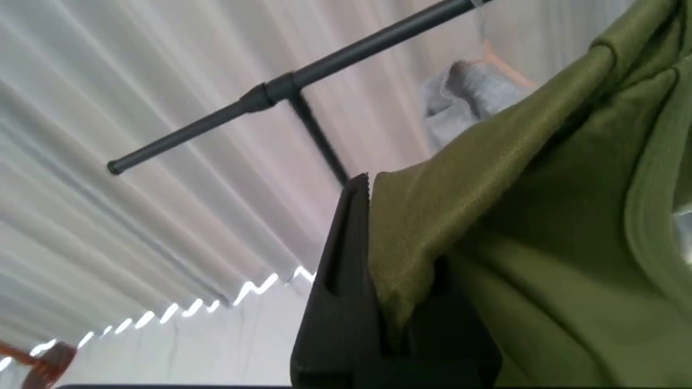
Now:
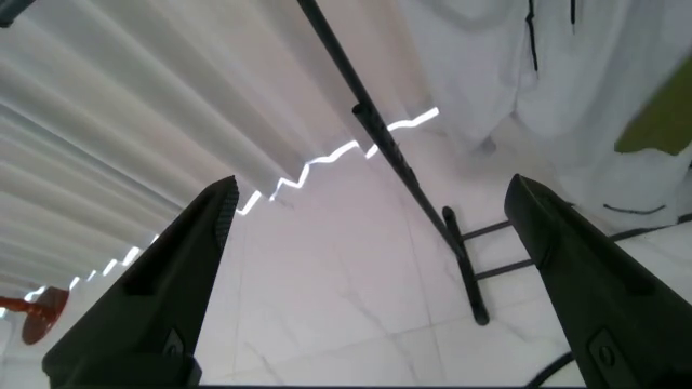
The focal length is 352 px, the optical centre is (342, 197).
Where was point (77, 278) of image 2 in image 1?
[91, 333]
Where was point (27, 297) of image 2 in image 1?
[35, 350]
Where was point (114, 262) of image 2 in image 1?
[129, 321]
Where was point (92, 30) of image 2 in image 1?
[158, 131]
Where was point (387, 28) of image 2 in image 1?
[408, 148]
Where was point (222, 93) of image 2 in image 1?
[256, 186]
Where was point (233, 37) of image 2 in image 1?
[273, 144]
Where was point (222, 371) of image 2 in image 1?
out of view
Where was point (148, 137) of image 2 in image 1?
[184, 217]
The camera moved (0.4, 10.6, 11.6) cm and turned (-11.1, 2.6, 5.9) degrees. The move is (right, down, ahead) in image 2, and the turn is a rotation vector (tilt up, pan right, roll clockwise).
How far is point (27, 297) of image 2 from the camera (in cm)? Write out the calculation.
Same point in image 1: (35, 350)
Lens distortion: small
Corrected for the turn = (35, 350) rotated by (11.1, -2.6, -5.9) degrees = (43, 308)
Shift in x = 43 - 27 = 16 px
Pixels from centre = 43 - 342 = -299 px
Depth = (focal length * move right - pixels from centre * move ahead) / shift = (352 * 0.4 - (-299) * 11.6) / 16 = (140.8 - (-3468.4)) / 16 = 3609.2 / 16 = 225.6 cm
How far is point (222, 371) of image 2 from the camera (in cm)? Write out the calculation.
Same point in image 1: out of view, so can't triangulate
Estimated depth: about 136.7 cm
